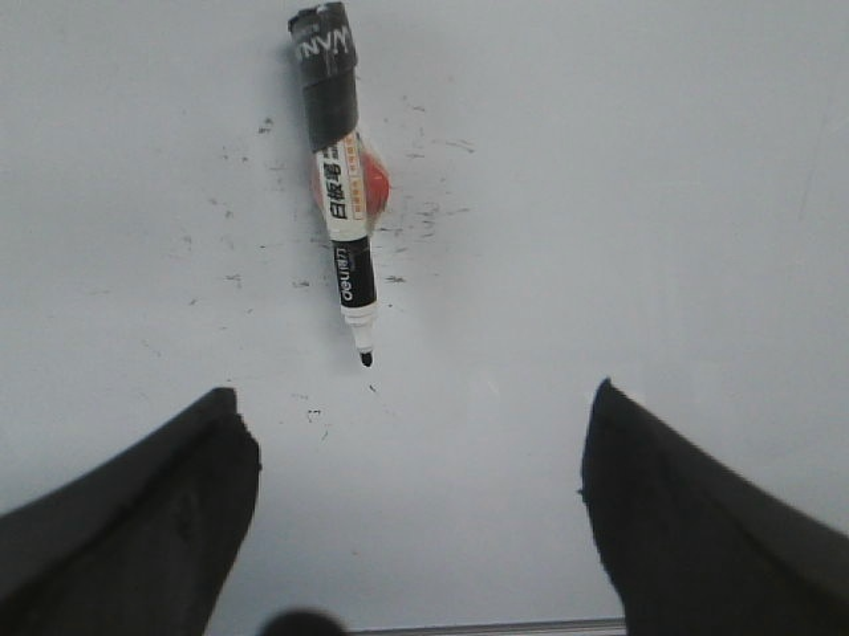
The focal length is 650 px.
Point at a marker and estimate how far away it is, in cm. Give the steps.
Position in the image: (349, 178)
Endpoints: (315, 192), (386, 175)
Apparent size = √((386 - 315)² + (192 - 175)²) = 73 px
Physical size ≈ 2.8 cm
Depth = focal length × physical size / apparent size = 650 × 2.8 / 73 = 24.9 cm
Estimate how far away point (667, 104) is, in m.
0.254
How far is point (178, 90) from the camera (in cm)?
24.6
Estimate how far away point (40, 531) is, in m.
0.071
